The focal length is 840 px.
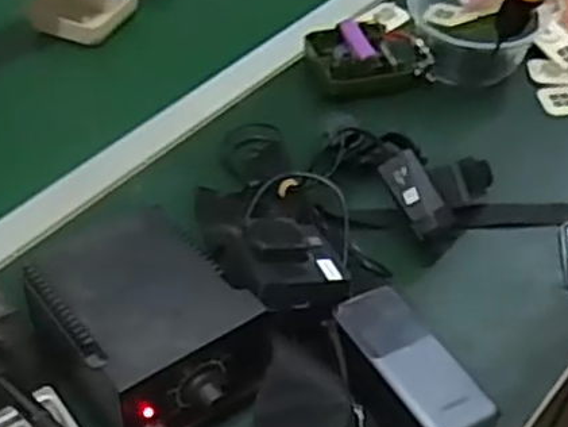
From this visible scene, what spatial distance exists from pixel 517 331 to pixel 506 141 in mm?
256

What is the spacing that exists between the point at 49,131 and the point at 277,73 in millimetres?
242

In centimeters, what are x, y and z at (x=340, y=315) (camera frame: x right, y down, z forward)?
(4.0, 7.2, 58.8)

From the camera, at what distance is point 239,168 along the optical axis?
0.778 meters

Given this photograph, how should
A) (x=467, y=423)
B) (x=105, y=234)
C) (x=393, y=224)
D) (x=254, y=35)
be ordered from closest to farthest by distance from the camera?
(x=467, y=423), (x=105, y=234), (x=393, y=224), (x=254, y=35)

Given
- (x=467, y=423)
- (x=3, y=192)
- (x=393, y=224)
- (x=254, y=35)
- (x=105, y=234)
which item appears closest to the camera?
(x=467, y=423)

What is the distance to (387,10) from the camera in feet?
3.205

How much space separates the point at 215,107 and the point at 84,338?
365mm

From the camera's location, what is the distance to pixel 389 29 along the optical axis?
946 mm

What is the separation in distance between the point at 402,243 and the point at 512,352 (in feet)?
0.421

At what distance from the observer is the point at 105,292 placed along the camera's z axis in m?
0.544

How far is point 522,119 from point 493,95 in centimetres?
4.1

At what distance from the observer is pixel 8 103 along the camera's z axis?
873 mm

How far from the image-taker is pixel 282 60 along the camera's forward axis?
882 millimetres

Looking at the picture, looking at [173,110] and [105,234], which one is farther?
[173,110]

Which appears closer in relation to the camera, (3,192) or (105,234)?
(105,234)

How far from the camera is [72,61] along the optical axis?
3.018 feet

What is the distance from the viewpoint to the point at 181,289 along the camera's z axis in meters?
0.546

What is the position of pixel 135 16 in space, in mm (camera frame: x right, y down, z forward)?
(-169, -221, 972)

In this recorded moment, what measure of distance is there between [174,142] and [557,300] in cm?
37.0

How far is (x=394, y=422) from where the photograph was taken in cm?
54.0

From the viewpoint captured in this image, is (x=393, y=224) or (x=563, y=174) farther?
(x=563, y=174)

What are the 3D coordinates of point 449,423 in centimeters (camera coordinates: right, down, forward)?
(10.5, 13.3, 52.9)
